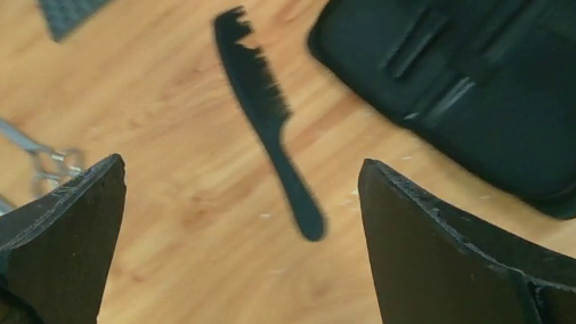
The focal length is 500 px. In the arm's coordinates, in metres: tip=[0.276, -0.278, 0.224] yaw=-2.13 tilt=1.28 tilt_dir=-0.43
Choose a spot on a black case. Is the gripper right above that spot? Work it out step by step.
Black case: pixel (530, 62)
Spot straight below the gripper: (365, 241)
Offset right in the picture ≈ 0.114 m
Offset up in the picture ≈ 0.102 m
Picture right, in the arm's axes = (cos(yaw), sin(yaw)) = (cos(-2.13), sin(-2.13)) = (-0.531, -0.848)
Picture up, in the arm's axes = (-sin(yaw), cos(yaw)) = (0.848, -0.531)
Move = offset right × picture right + offset up × picture up = 0.114 × (-0.531, -0.848) + 0.102 × (0.848, -0.531) = (0.026, -0.151) m
New position = tip + move = (0.276, -0.278) + (0.026, -0.151) = (0.302, -0.429) m
Length of the move = √(0.026² + (-0.151)²) = 0.153 m
Lined up (within 0.02 m)? 0.153 ≥ 0.02, so no
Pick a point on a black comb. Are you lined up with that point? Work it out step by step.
Black comb: pixel (256, 89)
Spot straight below the gripper: (365, 241)
Offset right in the picture ≈ -0.076 m
Offset up in the picture ≈ 0.119 m
Picture right, in the arm's axes = (cos(yaw), sin(yaw)) = (cos(-2.13), sin(-2.13)) = (-0.531, -0.848)
Picture up, in the arm's axes = (-sin(yaw), cos(yaw)) = (0.848, -0.531)
Move = offset right × picture right + offset up × picture up = -0.076 × (-0.531, -0.848) + 0.119 × (0.848, -0.531) = (0.141, 0.001) m
New position = tip + move = (0.276, -0.278) + (0.141, 0.001) = (0.417, -0.277) m
Length of the move = √(0.141² + 0.001²) = 0.141 m
Lined up (within 0.02 m)? 0.141 ≥ 0.02, so no
